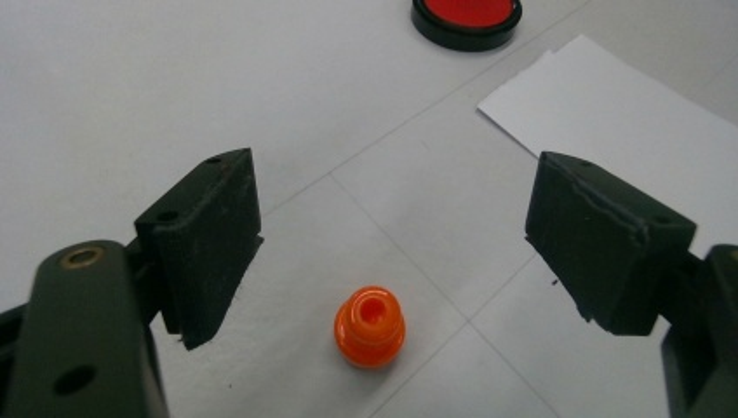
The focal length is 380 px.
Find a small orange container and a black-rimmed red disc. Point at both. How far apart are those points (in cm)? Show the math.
Small orange container: pixel (369, 321), depth ≈ 12.0 cm
Black-rimmed red disc: pixel (467, 25), depth ≈ 22.3 cm
Difference across the image ≈ 15.6 cm
Depth difference = 22.3 − 12.0 = 10.3 cm
Distance = √(difference across the image² + depth difference²) = √(15.6² + 10.3²) = 18.7 cm
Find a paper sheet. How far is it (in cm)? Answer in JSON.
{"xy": [580, 107], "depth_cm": 21.0}
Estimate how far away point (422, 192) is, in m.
0.179
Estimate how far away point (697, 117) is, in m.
0.210
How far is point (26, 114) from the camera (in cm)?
19.2
